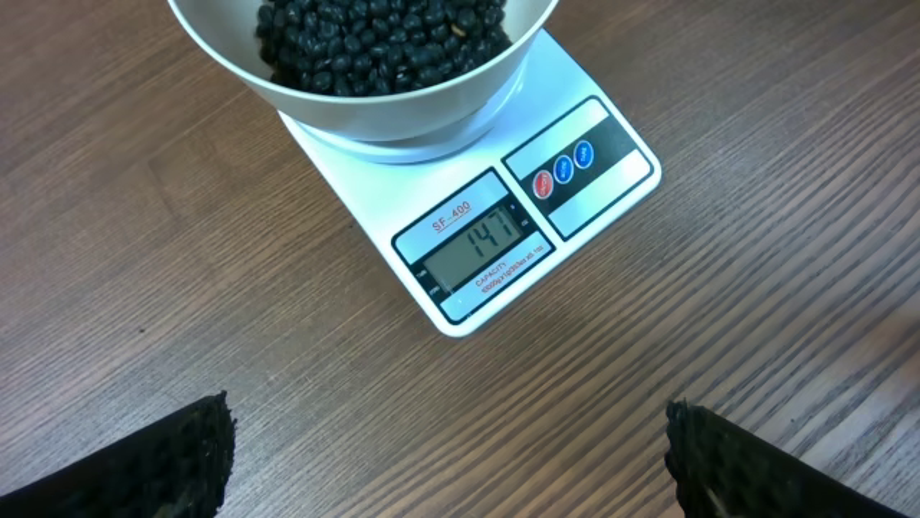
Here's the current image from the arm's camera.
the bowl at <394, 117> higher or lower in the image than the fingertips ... higher
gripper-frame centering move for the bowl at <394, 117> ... left by 0.03 meters, up by 0.04 meters
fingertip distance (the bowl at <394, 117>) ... 0.13 meters
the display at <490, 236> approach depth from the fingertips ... 0.15 meters
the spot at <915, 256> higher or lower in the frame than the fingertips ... higher
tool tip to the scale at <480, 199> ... 0.16 meters
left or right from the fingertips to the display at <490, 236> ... right
